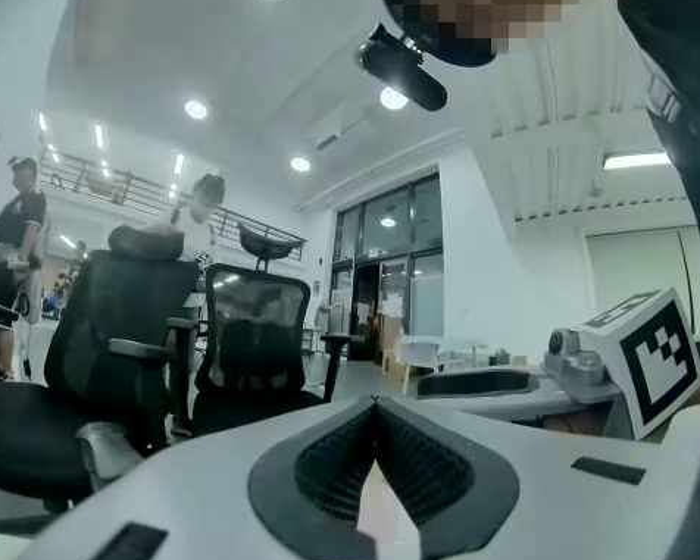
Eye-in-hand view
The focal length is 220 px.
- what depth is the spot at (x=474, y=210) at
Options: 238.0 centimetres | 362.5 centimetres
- 362.5 centimetres
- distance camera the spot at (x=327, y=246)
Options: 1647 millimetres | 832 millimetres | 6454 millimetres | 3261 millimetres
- 6454 millimetres
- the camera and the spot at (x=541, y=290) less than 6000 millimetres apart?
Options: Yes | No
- Yes
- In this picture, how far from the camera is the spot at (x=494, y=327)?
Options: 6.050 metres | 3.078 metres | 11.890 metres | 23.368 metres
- 3.078 metres
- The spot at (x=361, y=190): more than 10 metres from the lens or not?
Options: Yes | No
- No
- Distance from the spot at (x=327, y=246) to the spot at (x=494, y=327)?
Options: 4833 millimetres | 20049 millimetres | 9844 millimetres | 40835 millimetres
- 4833 millimetres
